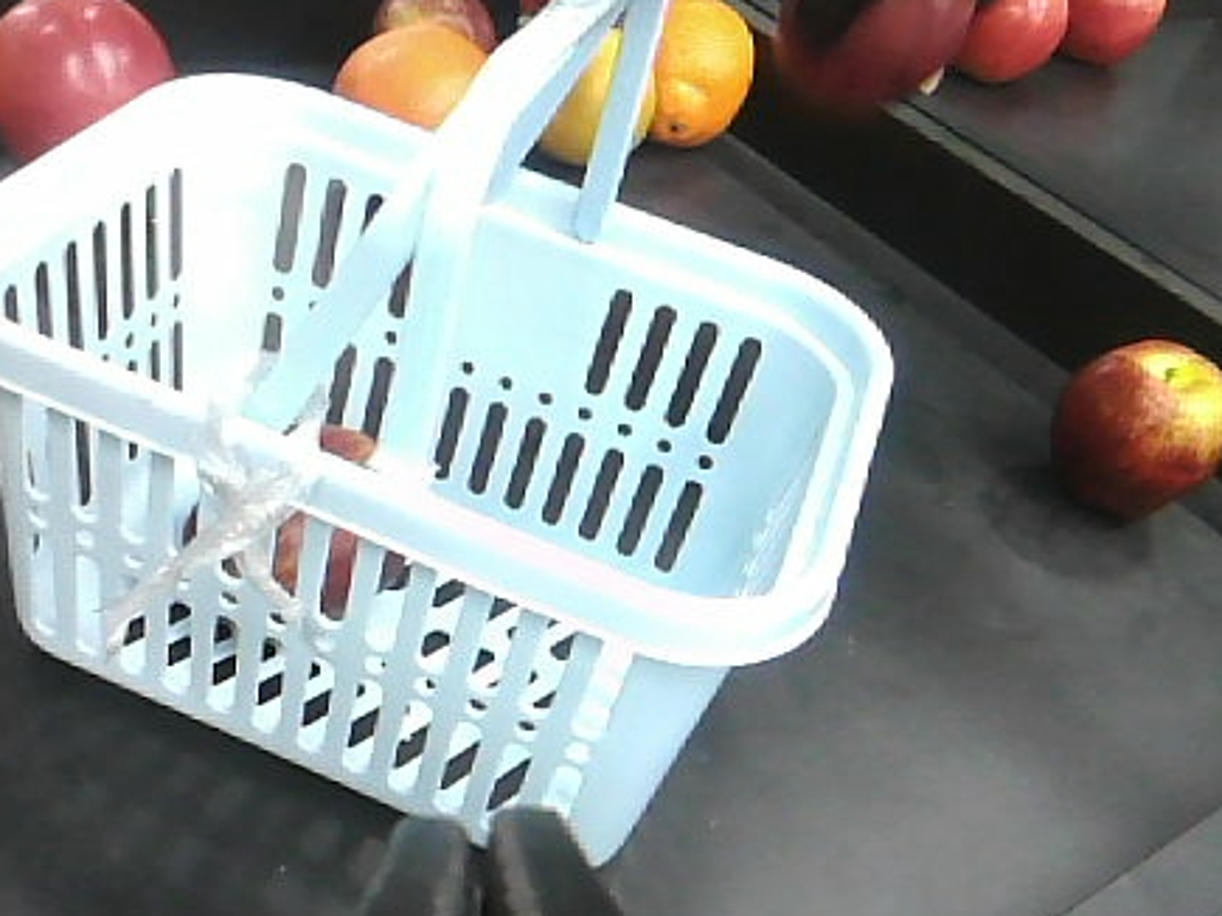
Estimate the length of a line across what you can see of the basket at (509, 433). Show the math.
True size ~ 29.7 cm
Opposite edges: (15, 588), (873, 320)
Size in pixels = sqrt((873 - 15)**2 + (588 - 320)**2) = 899 px
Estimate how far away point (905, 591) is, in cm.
61.0
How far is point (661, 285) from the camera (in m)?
0.49
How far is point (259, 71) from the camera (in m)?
0.86
